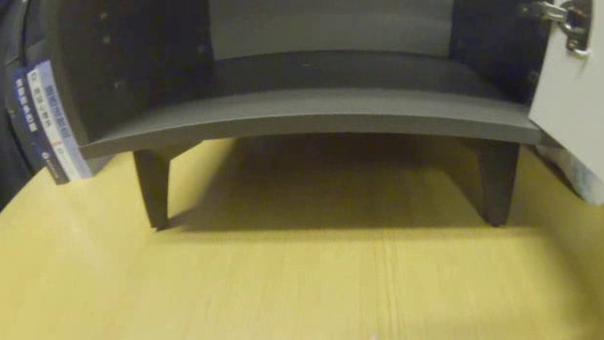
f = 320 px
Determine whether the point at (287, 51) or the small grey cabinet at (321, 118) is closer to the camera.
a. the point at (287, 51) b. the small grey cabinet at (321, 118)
b
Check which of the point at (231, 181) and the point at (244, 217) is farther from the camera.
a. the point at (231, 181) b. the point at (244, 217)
a
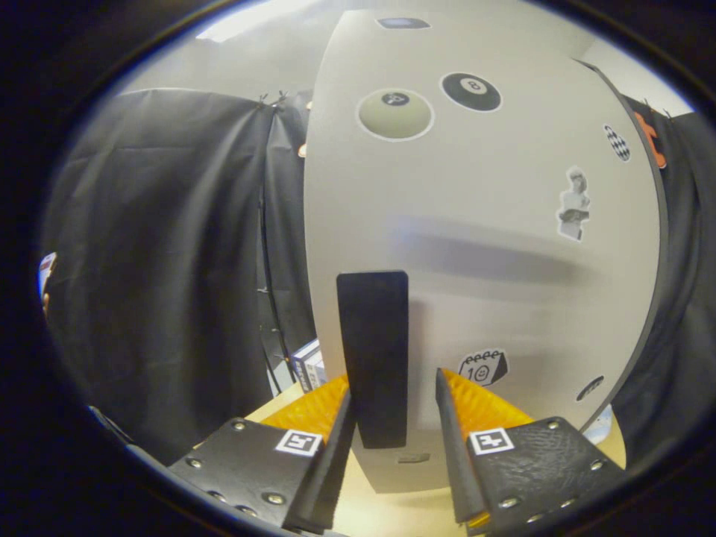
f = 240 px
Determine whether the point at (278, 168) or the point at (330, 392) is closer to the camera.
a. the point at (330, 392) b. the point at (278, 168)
a
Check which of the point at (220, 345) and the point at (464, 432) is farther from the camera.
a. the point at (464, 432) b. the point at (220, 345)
b
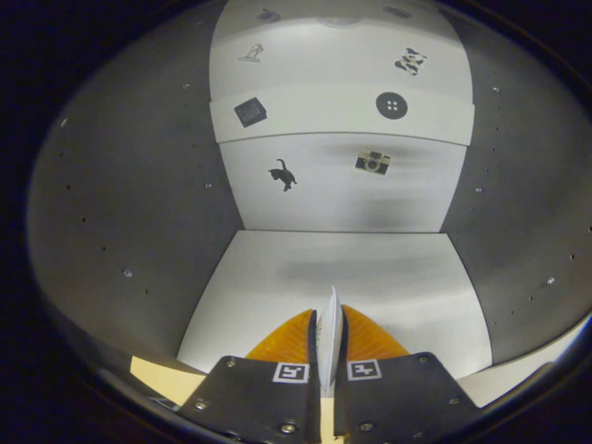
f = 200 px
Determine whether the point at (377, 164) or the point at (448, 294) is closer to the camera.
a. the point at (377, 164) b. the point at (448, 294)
b
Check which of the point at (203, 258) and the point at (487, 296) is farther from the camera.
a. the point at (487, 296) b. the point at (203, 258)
b
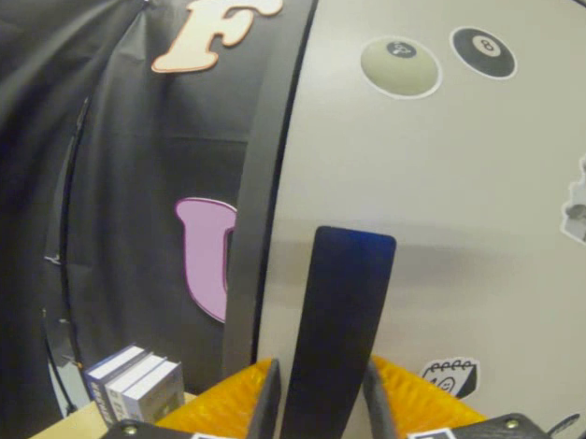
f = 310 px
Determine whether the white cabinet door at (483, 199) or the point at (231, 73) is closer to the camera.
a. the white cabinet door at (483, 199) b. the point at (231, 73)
a
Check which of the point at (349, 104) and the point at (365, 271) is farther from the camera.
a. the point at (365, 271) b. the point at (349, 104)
b
